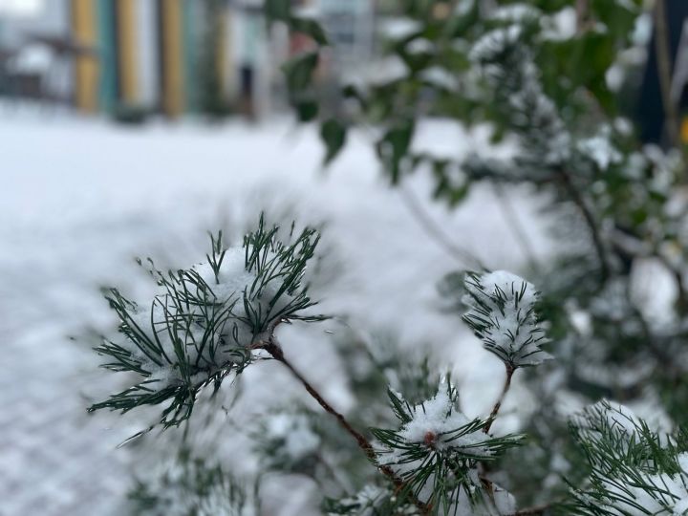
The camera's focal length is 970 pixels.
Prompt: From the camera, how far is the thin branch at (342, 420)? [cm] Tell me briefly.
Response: Roughly 48.4 cm.

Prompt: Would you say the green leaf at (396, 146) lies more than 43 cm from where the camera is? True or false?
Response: True.

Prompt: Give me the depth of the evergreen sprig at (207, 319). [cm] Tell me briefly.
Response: Somewhere near 44.9 cm.

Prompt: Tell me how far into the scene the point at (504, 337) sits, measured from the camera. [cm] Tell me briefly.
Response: That's 46.8 cm.

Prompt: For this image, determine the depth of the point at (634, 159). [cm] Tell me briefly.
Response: Somewhere near 83.6 cm.

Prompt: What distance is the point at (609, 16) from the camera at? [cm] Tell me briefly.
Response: 64.8 cm or so.

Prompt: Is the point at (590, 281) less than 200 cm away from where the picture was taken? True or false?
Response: True.

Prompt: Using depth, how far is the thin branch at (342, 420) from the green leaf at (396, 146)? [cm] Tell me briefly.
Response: The distance is about 32.7 cm.

